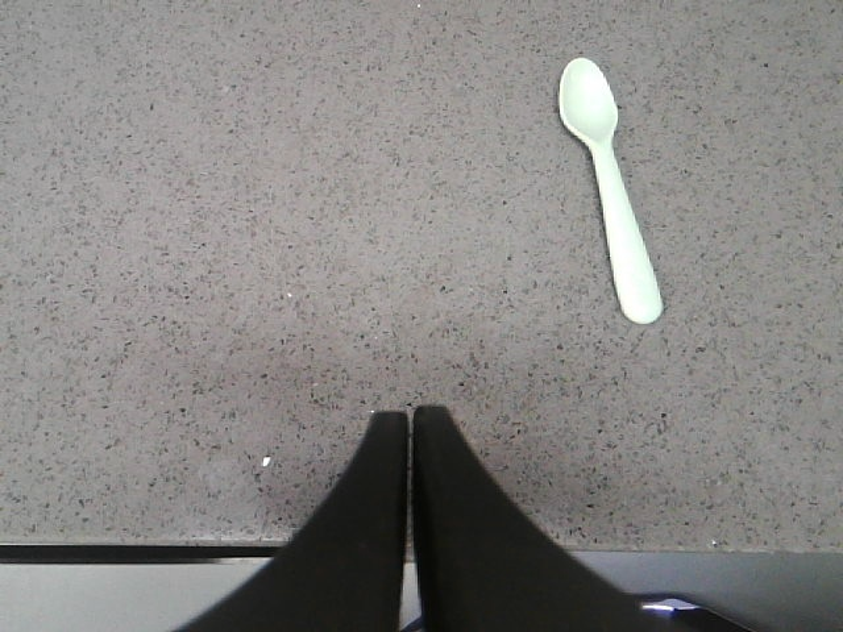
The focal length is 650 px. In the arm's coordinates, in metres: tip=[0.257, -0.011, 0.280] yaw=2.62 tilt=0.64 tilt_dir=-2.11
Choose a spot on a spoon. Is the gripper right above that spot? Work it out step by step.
Spoon: at (586, 102)
Going straight down, the gripper lands at: (391, 460)
Offset right in the picture ≈ 0.109 m
Offset up in the picture ≈ 0.198 m
Picture right, in the arm's axes = (cos(yaw), sin(yaw)) = (cos(2.62), sin(2.62)) = (-0.867, 0.498)
Picture up, in the arm's axes = (-sin(yaw), cos(yaw)) = (-0.498, -0.867)
Move = offset right × picture right + offset up × picture up = 0.109 × (-0.867, 0.498) + 0.198 × (-0.498, -0.867) = (-0.193, -0.117) m
Target = tip + move = (0.257, -0.011) + (-0.193, -0.117) = (0.064, -0.128) m
Distance to move = √((-0.193)² + (-0.117)²) = 0.226 m
Lined up (within 0.02 m)? 0.226 ≥ 0.02, so no
